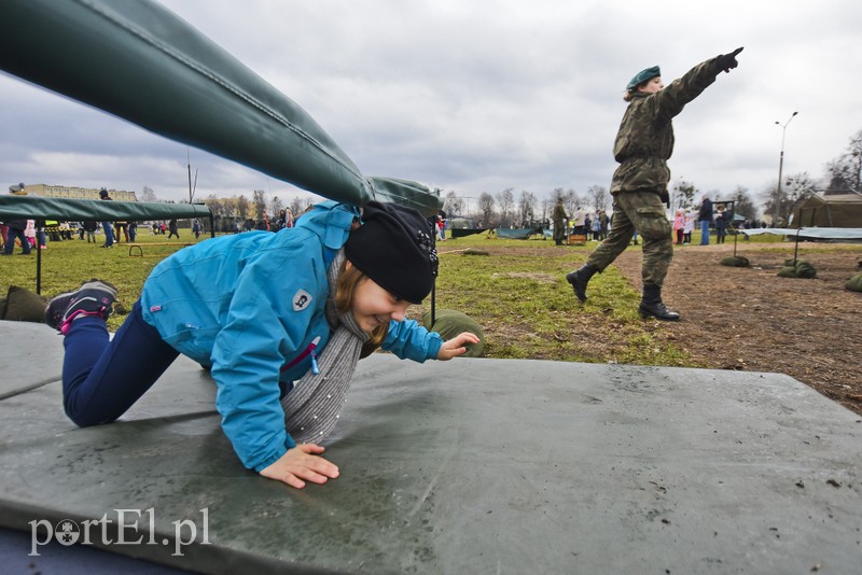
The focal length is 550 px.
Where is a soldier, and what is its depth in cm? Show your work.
Location: (648, 179)
Edges: (641, 314), (697, 65)
Span in pixels = √((697 − 641)² + (314 − 65)²) = 255 px
Real span ≈ 149.4 cm
Distance from the camera = focal length × real span ÷ span in pixels = 550 × 149.4 ÷ 255 = 322.2 cm
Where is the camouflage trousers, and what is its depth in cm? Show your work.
Location: (649, 230)
Edges: (634, 191), (643, 282)
Span in pixels = √((643 − 634)² + (282 − 191)²) = 91 px
Real span ≈ 53.8 cm
Distance from the camera = focal length × real span ÷ span in pixels = 550 × 53.8 ÷ 91 = 325.2 cm
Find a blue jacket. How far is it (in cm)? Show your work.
Location: (260, 320)
Edges: (217, 408), (337, 204)
Span in pixels = √((337 − 217)² + (408 − 204)²) = 237 px
Real span ≈ 49.4 cm
Distance from the camera = focal length × real span ÷ span in pixels = 550 × 49.4 ÷ 237 = 114.6 cm
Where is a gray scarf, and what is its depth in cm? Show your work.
Location: (331, 376)
Edges: (305, 443), (342, 249)
Span in pixels = √((342 − 305)² + (443 − 249)²) = 197 px
Real span ≈ 45.6 cm
Distance from the camera = focal length × real span ÷ span in pixels = 550 × 45.6 ÷ 197 = 127.3 cm
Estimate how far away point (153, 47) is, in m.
0.712
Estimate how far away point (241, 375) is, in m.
1.046
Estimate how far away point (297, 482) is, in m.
1.064
